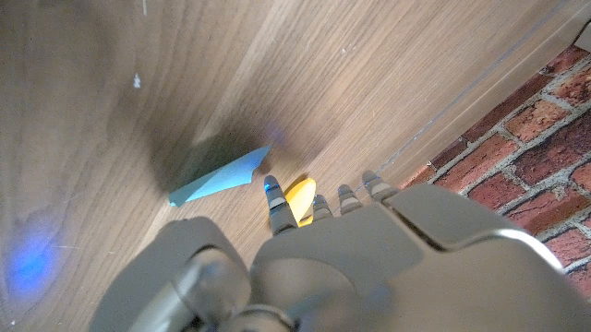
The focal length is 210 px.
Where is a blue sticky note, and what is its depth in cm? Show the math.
Pixel: (218, 175)
Endpoints: (173, 206), (261, 161)
Size in pixels = sqrt((261 - 173)^2 + (206 - 161)^2) = 99 px
True size: about 8.9 cm
Distance from the camera = focal length * true size / size in pixels = 210 * 8.9 / 99 = 18.9 cm
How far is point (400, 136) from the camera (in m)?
0.34
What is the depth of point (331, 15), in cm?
13.4
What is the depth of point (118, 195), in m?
0.15
